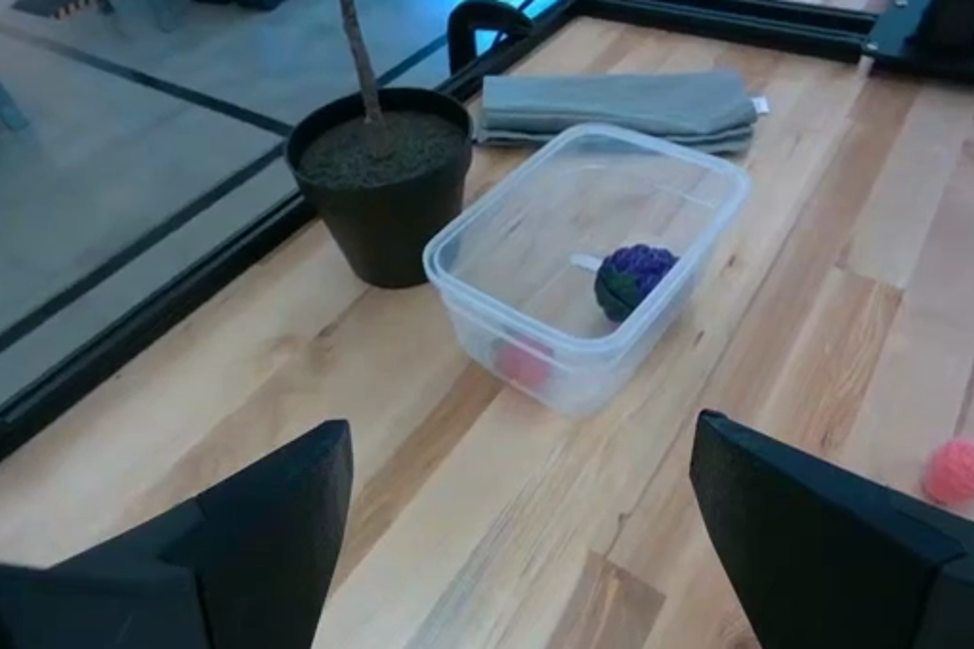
I need to move sideways to line up with the black plant pot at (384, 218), and the move is 2.3 inches to the left.
The approach depth from the fingertips to the black plant pot is about 11.1 inches.
